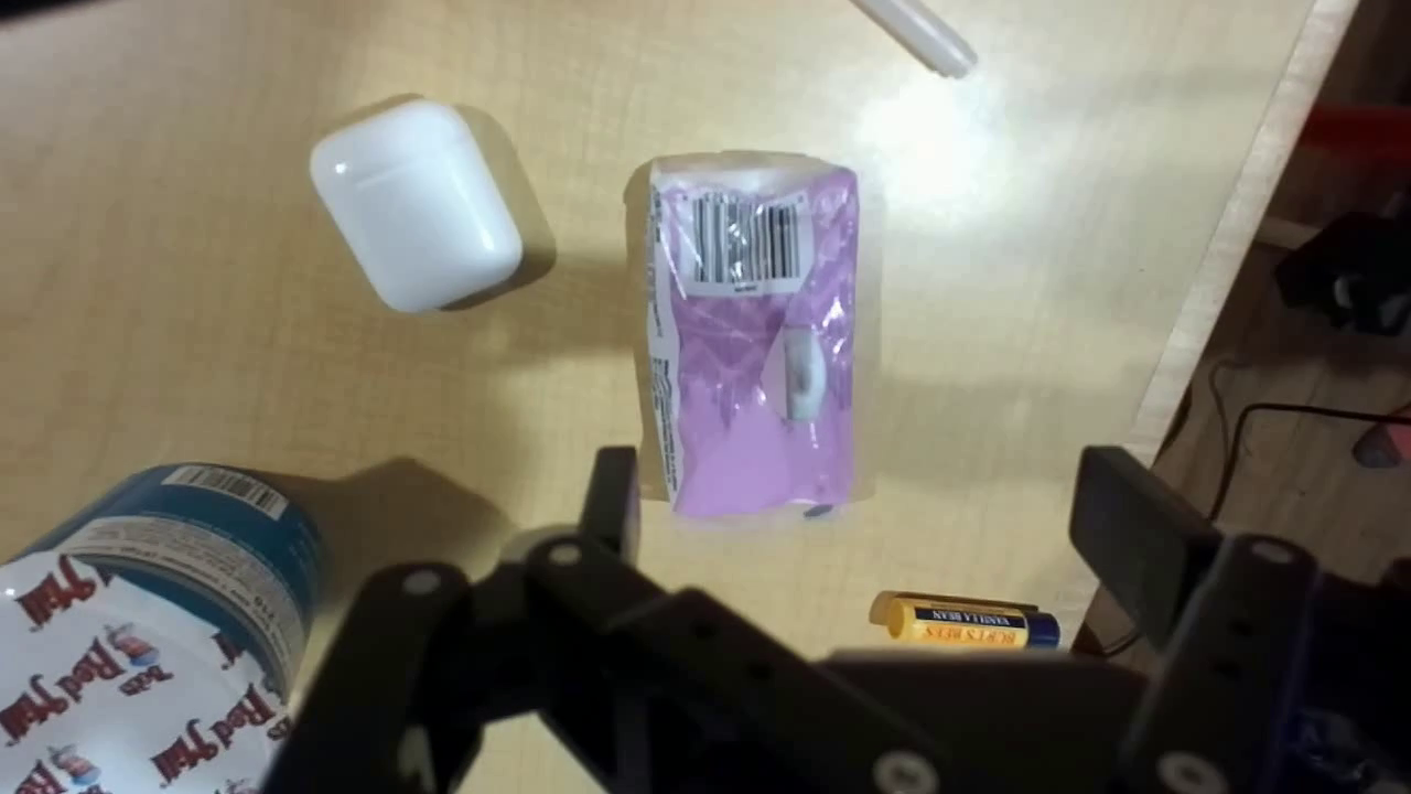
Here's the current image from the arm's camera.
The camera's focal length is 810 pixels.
The purple packet — how wide is it in reality?
Approximately 6.5cm
Measure longest side of the purple packet.
Approximately 11.4cm
How much distance separates the camera from the purple packet?
Approximately 25.0cm
